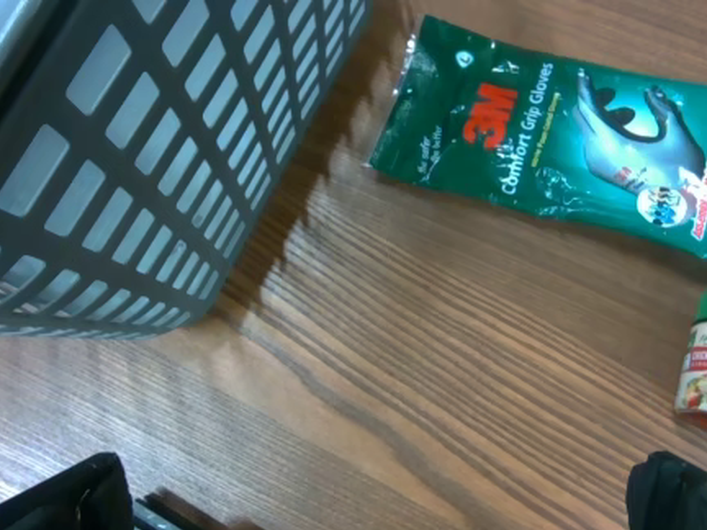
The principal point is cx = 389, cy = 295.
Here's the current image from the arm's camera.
How far is the green packet from the fingertips along the camera's axes (x right, y down, z forward)? Express x, y, z in cm as the signed offset from the fingertips to it.
(19.2, -13.0, 27.4)
